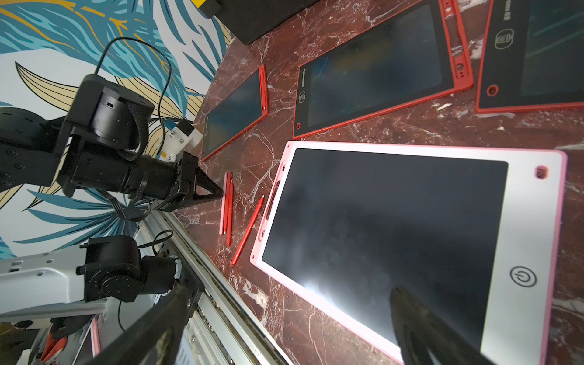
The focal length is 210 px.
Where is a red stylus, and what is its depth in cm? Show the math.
Pixel: (258, 208)
Edges: (232, 265), (264, 196)
Apparent size = √((264 - 232)² + (265 - 196)²) = 76 px
True size ≈ 11.7 cm
Distance = focal length × true size / apparent size = 210 × 11.7 / 76 = 32.3 cm
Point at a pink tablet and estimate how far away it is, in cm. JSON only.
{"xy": [439, 221], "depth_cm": 18.8}
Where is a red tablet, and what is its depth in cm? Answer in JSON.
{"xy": [404, 64], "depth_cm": 25.6}
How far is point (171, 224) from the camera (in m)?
0.517
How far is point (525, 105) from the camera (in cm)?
17.6
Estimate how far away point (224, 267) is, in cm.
34.8
